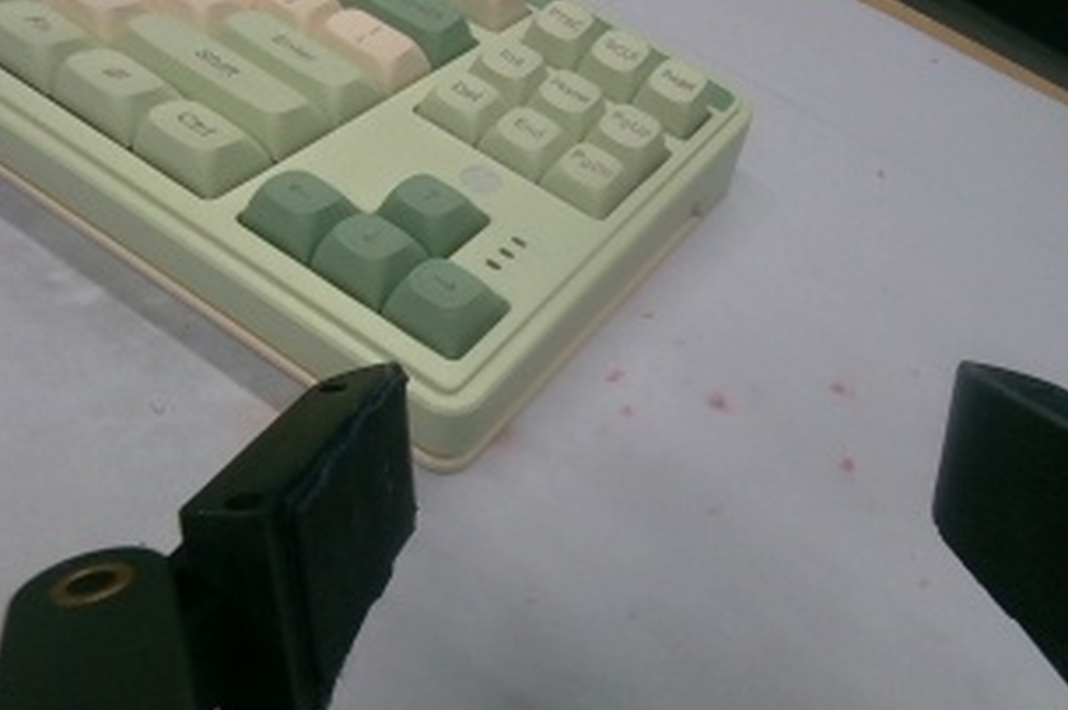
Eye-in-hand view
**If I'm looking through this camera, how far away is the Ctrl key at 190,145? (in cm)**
Roughly 15.8 cm

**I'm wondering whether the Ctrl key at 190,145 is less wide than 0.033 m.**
Yes

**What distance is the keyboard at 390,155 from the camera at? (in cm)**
Roughly 18.2 cm

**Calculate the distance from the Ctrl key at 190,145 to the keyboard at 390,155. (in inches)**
Roughly 1.7 in

